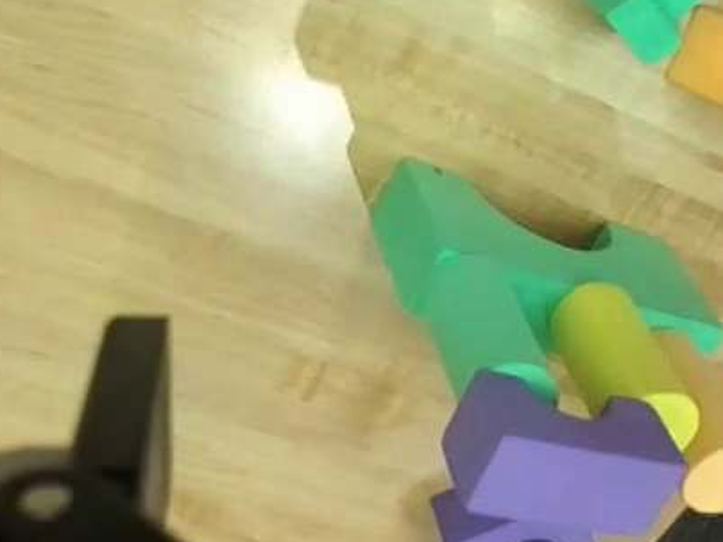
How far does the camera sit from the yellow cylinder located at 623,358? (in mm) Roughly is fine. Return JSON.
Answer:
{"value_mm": 536}
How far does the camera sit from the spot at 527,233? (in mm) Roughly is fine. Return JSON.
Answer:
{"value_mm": 600}
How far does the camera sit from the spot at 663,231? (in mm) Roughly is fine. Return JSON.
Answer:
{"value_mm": 665}
